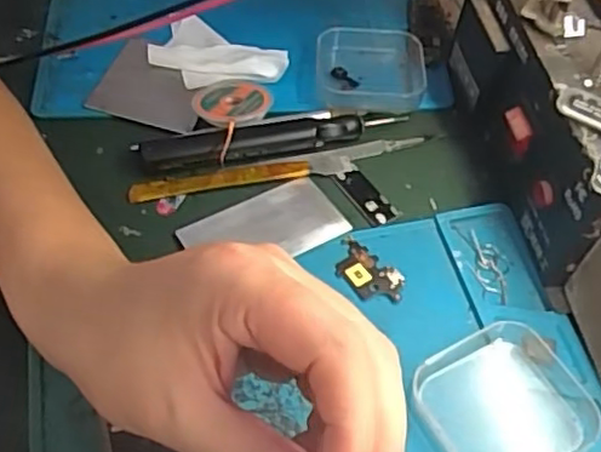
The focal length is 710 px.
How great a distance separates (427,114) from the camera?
0.42m

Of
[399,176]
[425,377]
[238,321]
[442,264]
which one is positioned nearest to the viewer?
[238,321]

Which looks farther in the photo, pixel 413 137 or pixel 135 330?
pixel 413 137

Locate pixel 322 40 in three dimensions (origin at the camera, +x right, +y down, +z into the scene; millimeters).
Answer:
(14, -114, 441)

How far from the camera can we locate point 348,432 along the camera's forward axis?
196 millimetres

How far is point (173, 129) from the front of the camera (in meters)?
0.41

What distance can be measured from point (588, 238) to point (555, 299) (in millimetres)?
47

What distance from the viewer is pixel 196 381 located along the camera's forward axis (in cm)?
21.9

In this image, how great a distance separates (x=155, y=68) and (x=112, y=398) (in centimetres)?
25.4

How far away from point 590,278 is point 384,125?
0.14 m

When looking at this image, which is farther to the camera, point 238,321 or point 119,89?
point 119,89

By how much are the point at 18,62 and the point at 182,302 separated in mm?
271

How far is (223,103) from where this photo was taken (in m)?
0.40

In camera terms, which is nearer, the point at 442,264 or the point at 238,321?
the point at 238,321

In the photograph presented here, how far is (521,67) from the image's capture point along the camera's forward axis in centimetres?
35.1

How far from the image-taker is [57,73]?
0.43 m

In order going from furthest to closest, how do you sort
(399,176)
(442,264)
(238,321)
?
(399,176) > (442,264) > (238,321)

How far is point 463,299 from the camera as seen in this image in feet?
1.16

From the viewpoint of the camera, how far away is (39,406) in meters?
0.31

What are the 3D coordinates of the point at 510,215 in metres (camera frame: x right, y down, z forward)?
(0.109, -0.006, 0.377)

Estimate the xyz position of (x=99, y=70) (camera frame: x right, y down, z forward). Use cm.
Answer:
(-12.3, -9.5, 43.3)

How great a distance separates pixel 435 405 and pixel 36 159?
0.683ft

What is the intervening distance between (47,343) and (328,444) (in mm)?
113
